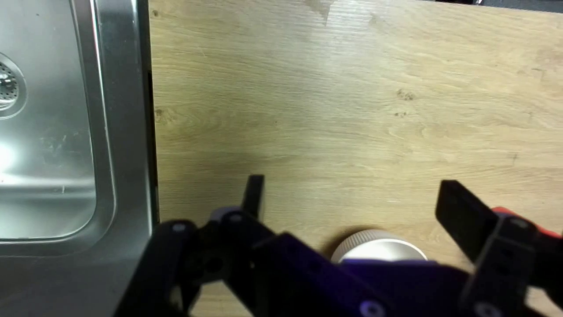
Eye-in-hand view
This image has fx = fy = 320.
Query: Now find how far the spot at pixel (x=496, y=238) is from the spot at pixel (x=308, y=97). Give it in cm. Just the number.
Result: 33.9
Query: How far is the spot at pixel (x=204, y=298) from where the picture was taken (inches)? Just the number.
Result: 20.3
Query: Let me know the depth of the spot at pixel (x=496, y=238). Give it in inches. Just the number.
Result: 3.9
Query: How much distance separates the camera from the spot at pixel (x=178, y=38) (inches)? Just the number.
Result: 15.0
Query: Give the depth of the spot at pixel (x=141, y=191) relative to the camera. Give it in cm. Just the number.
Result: 44.4
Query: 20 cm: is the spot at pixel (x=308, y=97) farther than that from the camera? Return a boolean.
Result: true
